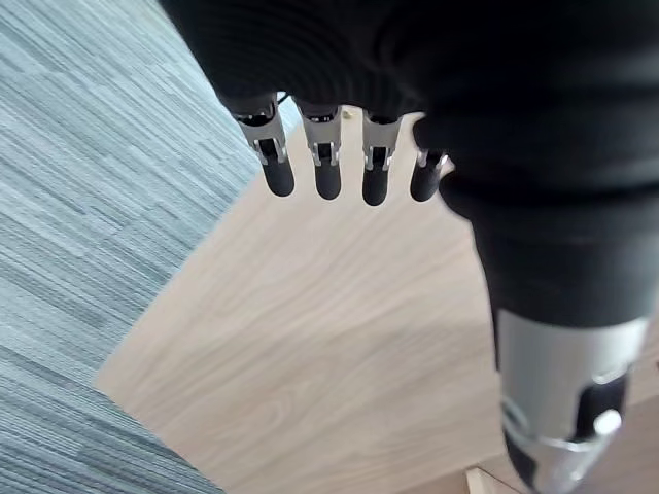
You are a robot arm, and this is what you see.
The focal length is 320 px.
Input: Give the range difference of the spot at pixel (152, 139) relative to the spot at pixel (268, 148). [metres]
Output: It's 0.727 m farther away.
